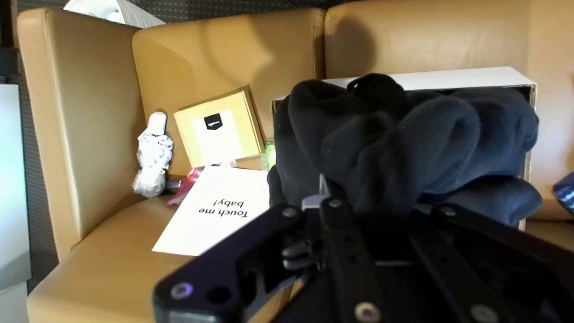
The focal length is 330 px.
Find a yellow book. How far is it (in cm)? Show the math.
Position in the image: (218, 124)
Edge pixels: (210, 100), (230, 160)
Apparent size = √((230 - 210)² + (160 - 100)²) = 63 px
Actual size ≈ 16.5 cm
Depth = focal length · actual size / apparent size = 330 · 16.5 / 63 = 86.4 cm
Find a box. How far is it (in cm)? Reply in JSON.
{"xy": [447, 83], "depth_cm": 51.5}
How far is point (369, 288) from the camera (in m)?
0.08
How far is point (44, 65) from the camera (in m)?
0.76
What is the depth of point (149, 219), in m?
0.87
